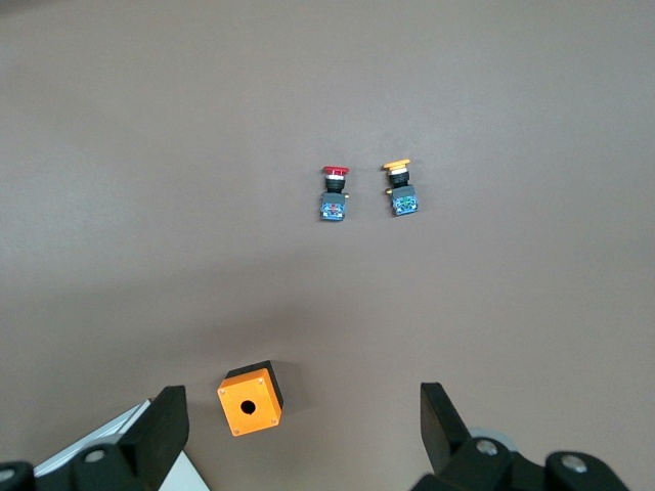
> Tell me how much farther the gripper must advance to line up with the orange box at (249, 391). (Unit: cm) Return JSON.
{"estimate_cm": 38.9}
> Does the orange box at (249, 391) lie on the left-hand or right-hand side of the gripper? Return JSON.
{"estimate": "left"}
